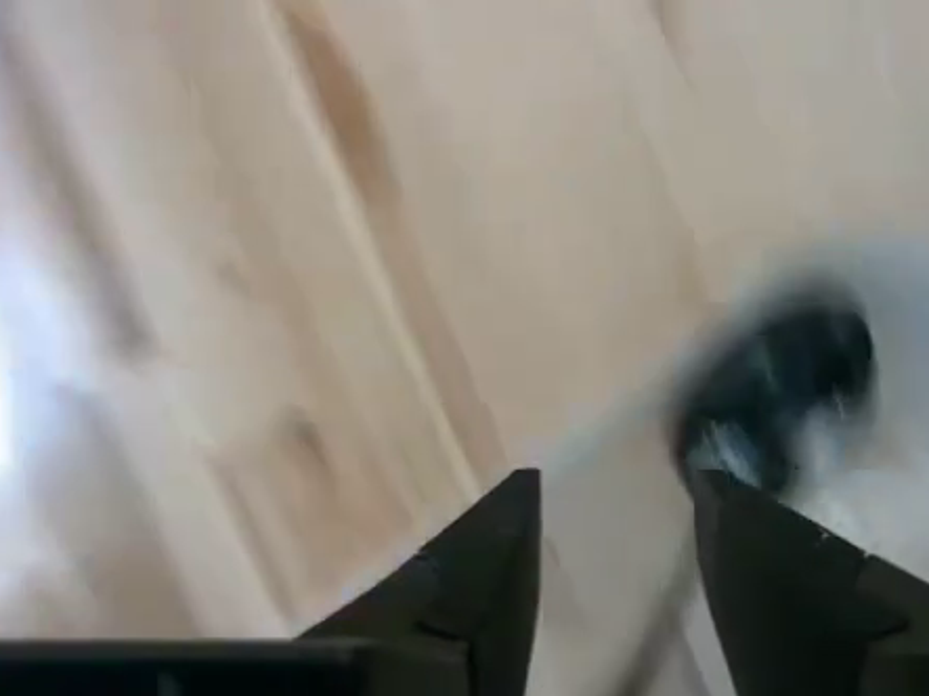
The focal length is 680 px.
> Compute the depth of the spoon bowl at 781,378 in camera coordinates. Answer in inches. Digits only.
8
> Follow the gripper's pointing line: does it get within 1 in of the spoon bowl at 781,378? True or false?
false
